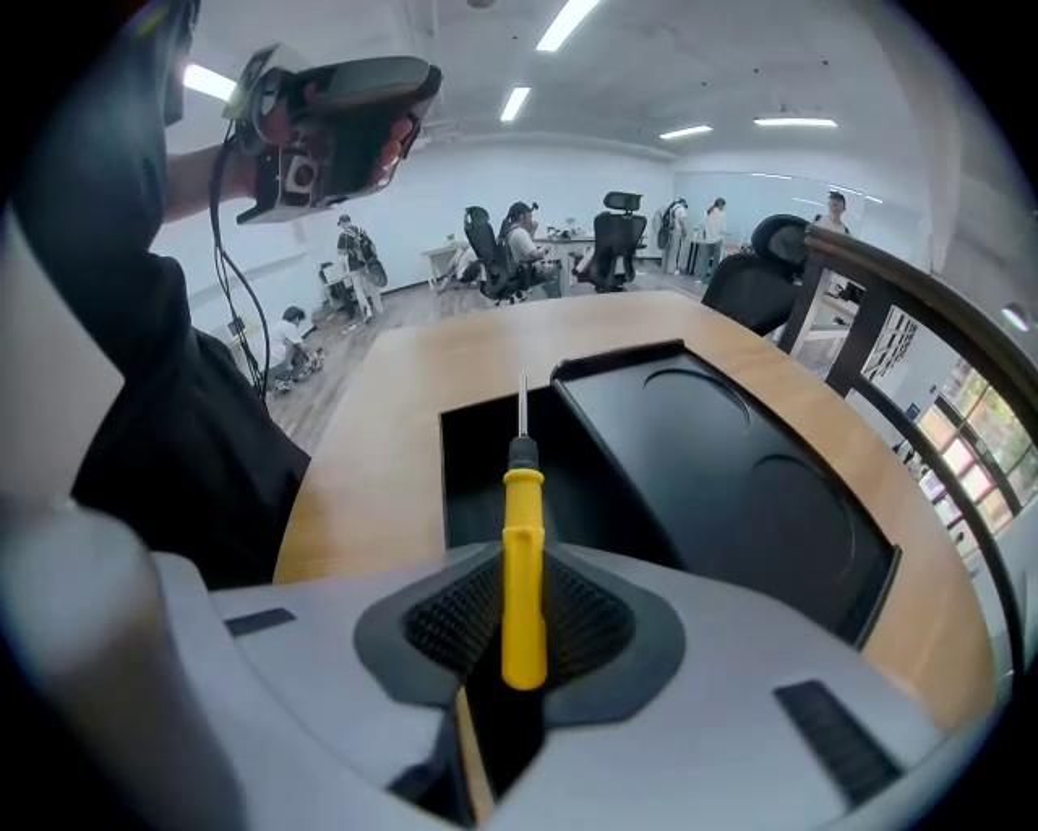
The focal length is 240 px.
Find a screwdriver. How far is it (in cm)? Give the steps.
Pixel: (523, 544)
Opposite edges: (503, 533), (544, 533)
Apparent size = 544 − 503 = 41 px
Real size ≈ 1.9 cm
Distance from the camera = focal length × real size / apparent size = 240 × 1.9 / 41 = 11.1 cm
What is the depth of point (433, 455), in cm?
23.6
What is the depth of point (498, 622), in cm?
9.0
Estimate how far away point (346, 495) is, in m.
0.204
